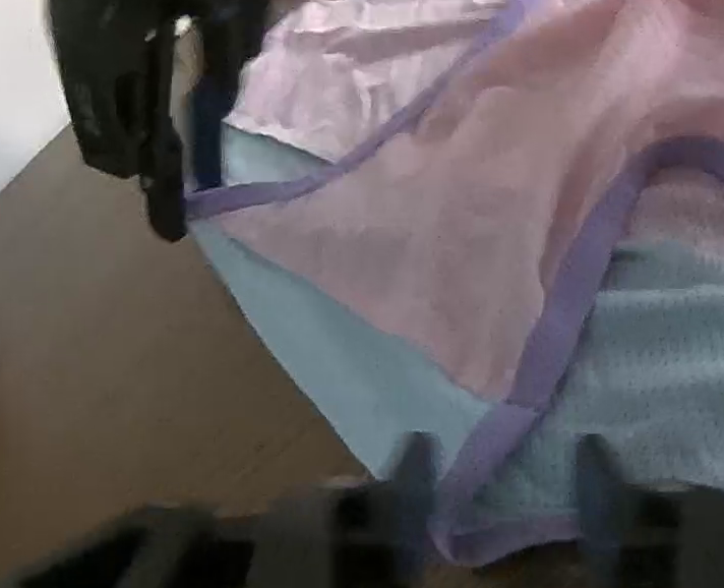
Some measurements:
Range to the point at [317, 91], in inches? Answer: 15.5in
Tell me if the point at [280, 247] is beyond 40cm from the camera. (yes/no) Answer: no
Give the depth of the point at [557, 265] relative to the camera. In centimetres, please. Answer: 21.1cm
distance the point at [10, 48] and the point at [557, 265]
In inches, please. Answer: 25.4in
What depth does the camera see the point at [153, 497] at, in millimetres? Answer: 267mm
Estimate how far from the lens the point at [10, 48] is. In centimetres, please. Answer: 65.9cm
